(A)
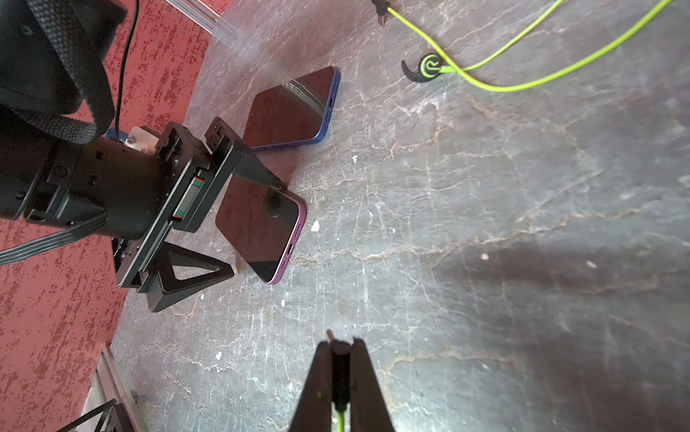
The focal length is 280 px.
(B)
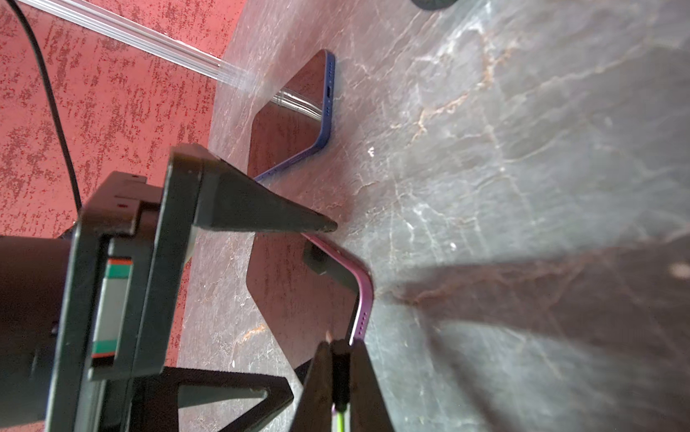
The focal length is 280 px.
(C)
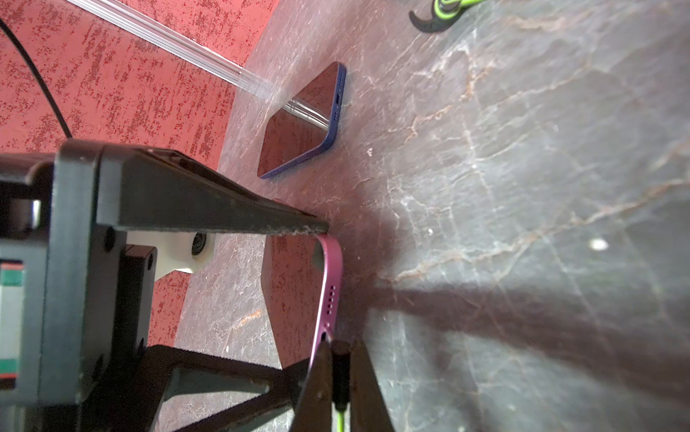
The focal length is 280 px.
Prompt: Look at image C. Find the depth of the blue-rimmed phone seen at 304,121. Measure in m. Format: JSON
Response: {"estimate_m": 0.244}

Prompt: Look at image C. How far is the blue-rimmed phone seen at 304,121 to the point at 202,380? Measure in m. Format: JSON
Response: {"estimate_m": 0.189}

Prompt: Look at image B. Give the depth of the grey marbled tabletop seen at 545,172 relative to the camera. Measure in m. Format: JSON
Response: {"estimate_m": 0.085}

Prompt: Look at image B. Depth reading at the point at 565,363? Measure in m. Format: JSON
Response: {"estimate_m": 0.077}

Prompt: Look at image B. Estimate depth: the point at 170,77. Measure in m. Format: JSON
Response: {"estimate_m": 0.633}

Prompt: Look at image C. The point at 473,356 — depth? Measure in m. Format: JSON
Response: {"estimate_m": 0.096}

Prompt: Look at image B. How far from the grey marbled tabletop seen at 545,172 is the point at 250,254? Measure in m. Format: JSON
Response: {"estimate_m": 0.252}

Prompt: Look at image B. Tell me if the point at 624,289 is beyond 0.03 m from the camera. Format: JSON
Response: {"estimate": true}

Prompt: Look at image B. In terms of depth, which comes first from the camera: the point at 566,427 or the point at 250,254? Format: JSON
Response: {"estimate": "point at 566,427"}

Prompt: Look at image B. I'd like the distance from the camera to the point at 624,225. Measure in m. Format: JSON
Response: {"estimate_m": 0.070}

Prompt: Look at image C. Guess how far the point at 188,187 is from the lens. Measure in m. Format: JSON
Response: {"estimate_m": 0.085}

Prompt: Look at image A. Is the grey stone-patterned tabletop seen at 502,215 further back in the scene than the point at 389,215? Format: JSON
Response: {"estimate": false}

